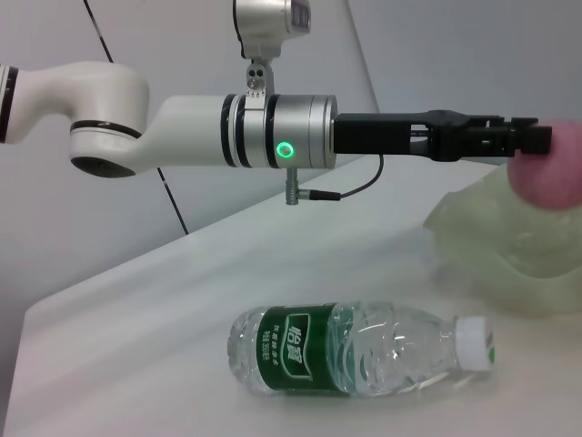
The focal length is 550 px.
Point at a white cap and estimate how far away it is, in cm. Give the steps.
Pixel: (474, 340)
Edges: (475, 317), (475, 370)
Span in the image = 370 − 317 = 53 px
Physical span ≈ 3.2 cm
Depth = focal length × physical span ÷ span in the image = 550 × 3.2 ÷ 53 = 33.2 cm
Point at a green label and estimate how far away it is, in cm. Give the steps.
Pixel: (292, 359)
Edges: (295, 307), (297, 389)
Span in the image = √((297 − 295)² + (389 − 307)²) = 82 px
Physical span ≈ 5.4 cm
Depth = focal length × physical span ÷ span in the image = 550 × 5.4 ÷ 82 = 36.2 cm
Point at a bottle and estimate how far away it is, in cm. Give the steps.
Pixel: (383, 348)
Edges: (227, 349), (494, 349)
Span in the image = 494 − 227 = 267 px
Physical span ≈ 17.8 cm
Depth = focal length × physical span ÷ span in the image = 550 × 17.8 ÷ 267 = 36.7 cm
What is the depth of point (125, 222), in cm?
80.8
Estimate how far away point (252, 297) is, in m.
0.568
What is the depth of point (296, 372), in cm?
36.5
